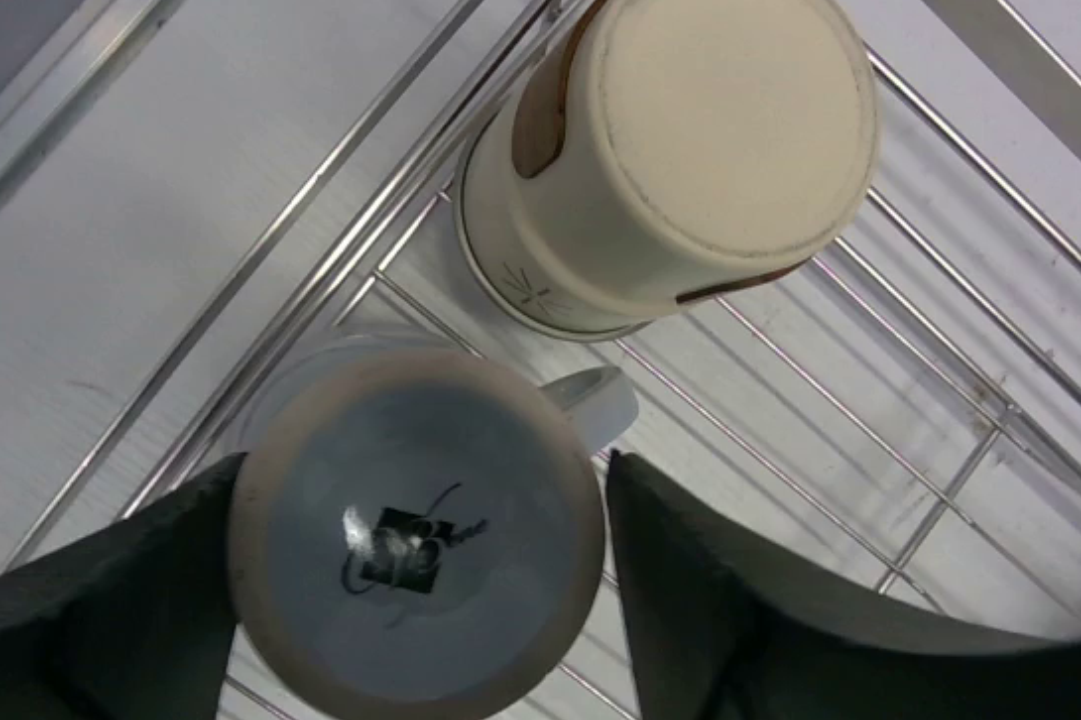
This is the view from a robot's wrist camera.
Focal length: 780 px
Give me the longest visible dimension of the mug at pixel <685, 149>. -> 4.2 inches
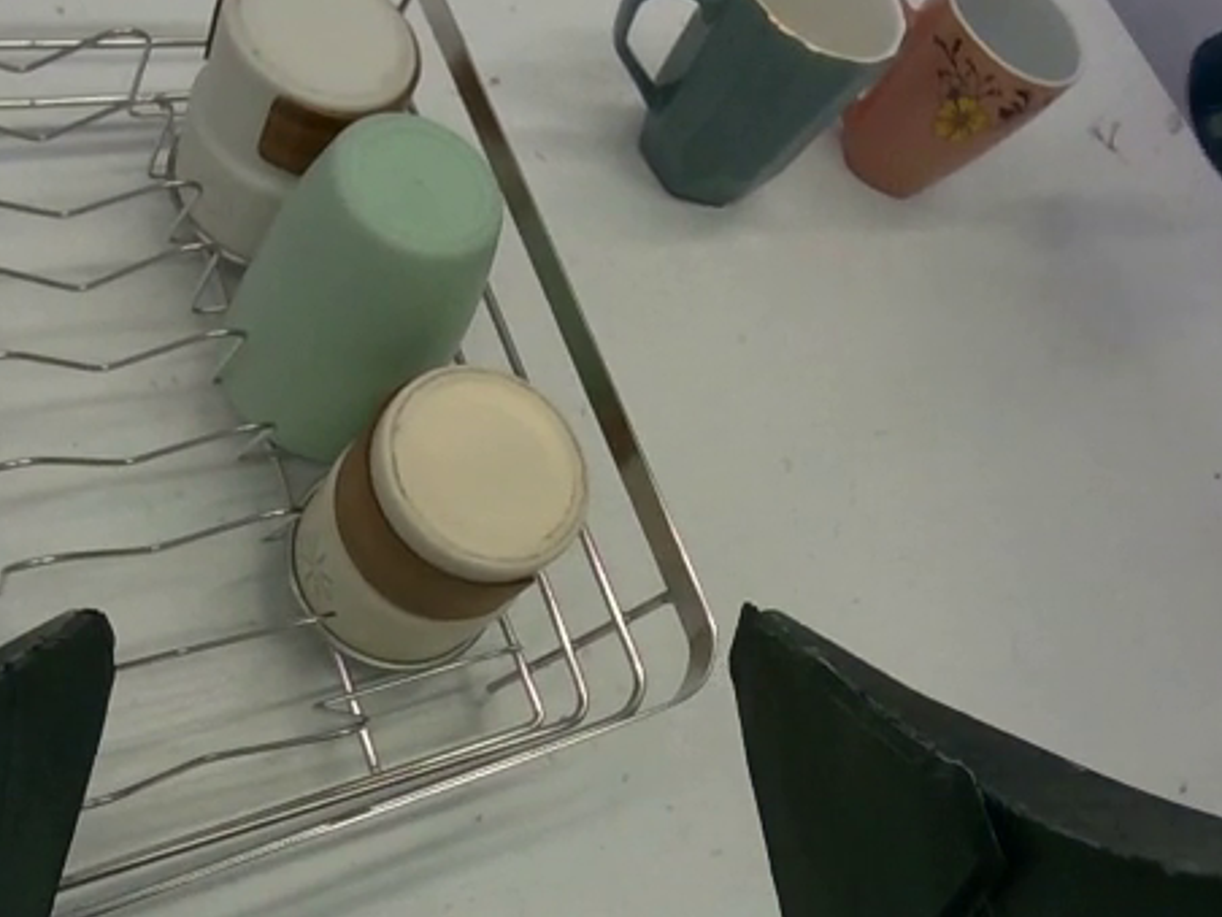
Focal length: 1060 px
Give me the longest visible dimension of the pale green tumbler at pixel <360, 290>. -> 4.6 inches
